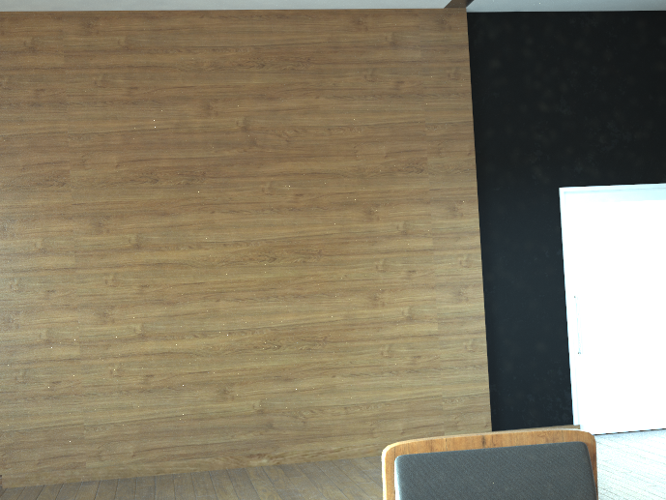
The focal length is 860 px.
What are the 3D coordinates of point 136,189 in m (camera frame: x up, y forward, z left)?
(0.49, 6.78, 1.57)

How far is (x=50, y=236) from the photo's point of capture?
261 inches

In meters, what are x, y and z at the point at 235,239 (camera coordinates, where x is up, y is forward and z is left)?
(0.09, 6.92, 0.79)

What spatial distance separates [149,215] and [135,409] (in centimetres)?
155

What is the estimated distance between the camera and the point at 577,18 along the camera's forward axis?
7746mm

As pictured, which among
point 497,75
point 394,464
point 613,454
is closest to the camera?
point 394,464

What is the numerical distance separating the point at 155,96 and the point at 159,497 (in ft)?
10.3

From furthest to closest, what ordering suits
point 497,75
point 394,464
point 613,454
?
point 497,75 → point 613,454 → point 394,464

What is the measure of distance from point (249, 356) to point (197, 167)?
1.58 metres

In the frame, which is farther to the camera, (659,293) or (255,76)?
(659,293)

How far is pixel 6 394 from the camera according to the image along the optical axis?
648 centimetres

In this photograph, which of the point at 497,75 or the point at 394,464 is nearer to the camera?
the point at 394,464

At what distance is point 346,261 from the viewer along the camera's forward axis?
7.10 metres

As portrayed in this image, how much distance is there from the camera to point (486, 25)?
7570 mm

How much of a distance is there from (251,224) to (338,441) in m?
1.91

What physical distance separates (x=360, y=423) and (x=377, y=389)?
313 millimetres

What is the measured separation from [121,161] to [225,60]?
1.19 m

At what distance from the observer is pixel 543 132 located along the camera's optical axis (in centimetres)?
762

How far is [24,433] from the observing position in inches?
256

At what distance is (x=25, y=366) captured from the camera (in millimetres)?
6524

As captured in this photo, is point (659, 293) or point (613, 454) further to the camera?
point (659, 293)

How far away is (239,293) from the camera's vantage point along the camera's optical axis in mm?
6898

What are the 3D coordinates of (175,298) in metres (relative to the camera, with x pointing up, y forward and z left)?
(-0.39, 6.79, 1.26)
